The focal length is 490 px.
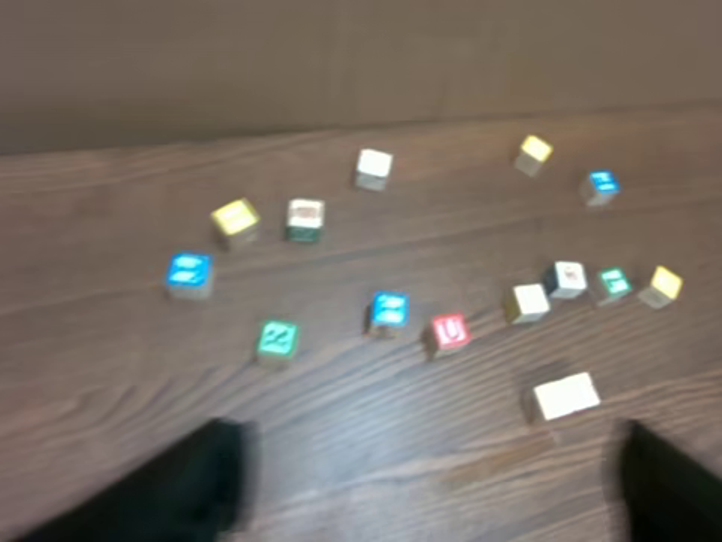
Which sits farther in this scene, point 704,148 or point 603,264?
point 704,148

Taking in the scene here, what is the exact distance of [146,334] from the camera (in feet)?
1.449

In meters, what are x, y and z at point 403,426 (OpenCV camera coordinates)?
(0.039, 0.138, 0.432)

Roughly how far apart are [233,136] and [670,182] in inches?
22.10

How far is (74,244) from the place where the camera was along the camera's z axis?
471mm

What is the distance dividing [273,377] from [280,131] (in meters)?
0.285

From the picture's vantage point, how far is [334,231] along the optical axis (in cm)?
51.6

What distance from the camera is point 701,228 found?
1.935 ft

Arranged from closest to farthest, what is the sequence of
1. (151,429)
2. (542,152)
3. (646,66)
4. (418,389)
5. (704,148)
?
(151,429) < (418,389) < (542,152) < (646,66) < (704,148)

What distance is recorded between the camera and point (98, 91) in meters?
0.485

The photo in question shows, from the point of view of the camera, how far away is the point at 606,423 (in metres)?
0.455

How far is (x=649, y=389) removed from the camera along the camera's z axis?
478 mm

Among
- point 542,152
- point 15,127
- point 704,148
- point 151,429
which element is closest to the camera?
point 151,429

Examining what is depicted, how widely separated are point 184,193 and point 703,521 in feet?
1.697

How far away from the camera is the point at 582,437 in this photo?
1.466ft

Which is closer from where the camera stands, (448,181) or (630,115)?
(448,181)

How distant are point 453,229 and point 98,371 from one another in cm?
36.2

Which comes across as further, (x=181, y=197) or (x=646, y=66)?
(x=646, y=66)

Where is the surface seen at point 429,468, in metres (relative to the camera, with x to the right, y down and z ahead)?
(0.060, 0.172, 0.419)

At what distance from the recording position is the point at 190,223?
0.497m

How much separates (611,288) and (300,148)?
372mm

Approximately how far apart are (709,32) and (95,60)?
69.6 cm

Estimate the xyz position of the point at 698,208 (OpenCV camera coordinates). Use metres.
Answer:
(0.449, -0.083, 0.605)
